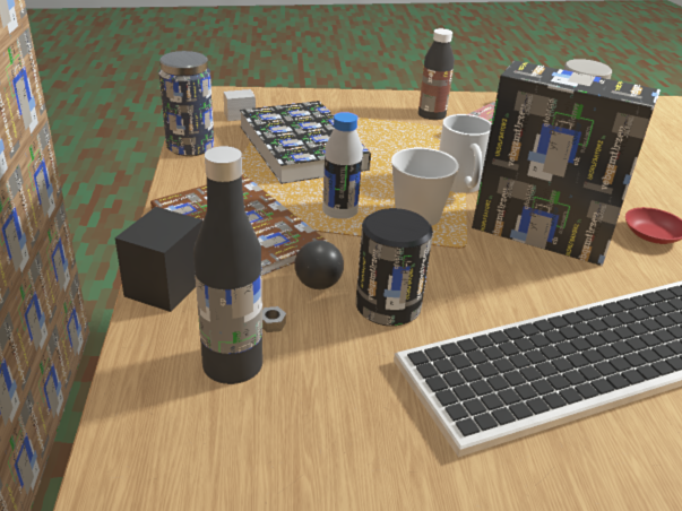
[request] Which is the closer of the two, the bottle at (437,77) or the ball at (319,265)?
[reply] ball
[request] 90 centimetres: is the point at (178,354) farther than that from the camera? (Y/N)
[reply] N
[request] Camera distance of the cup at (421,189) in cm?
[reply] 88.3
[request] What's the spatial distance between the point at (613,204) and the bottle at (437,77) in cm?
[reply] 45.6
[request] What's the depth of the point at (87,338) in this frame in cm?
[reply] 160.9
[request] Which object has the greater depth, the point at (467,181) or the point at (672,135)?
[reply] point at (672,135)
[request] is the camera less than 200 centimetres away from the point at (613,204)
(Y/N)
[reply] Y
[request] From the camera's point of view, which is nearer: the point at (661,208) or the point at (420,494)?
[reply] point at (420,494)
